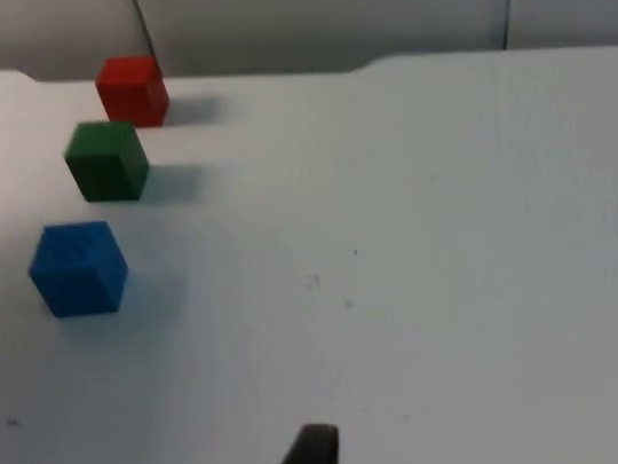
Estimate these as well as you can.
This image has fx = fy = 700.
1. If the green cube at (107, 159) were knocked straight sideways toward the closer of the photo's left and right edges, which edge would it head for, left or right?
Left
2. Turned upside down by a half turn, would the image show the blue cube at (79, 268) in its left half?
No
